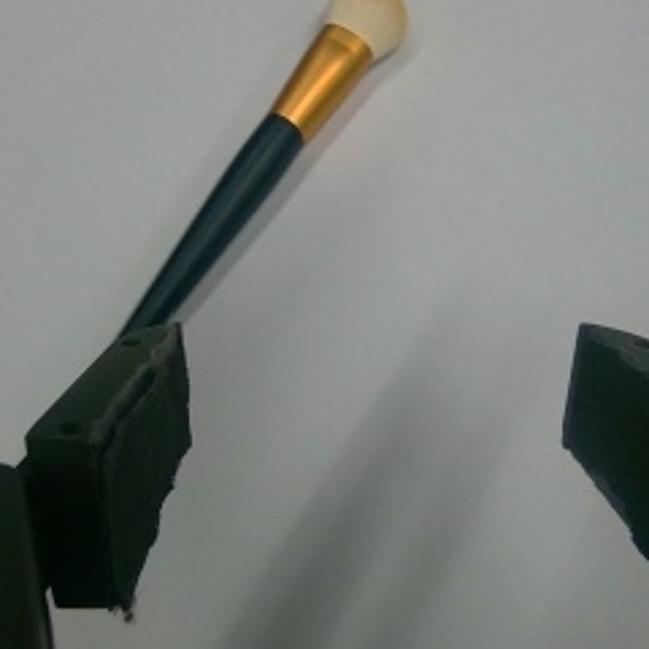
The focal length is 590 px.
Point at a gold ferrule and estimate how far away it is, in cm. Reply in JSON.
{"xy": [336, 60], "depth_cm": 21.3}
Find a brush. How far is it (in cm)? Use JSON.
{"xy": [285, 128], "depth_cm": 20.4}
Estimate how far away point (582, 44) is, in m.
0.230
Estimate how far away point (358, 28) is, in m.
0.217
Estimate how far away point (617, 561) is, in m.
0.158
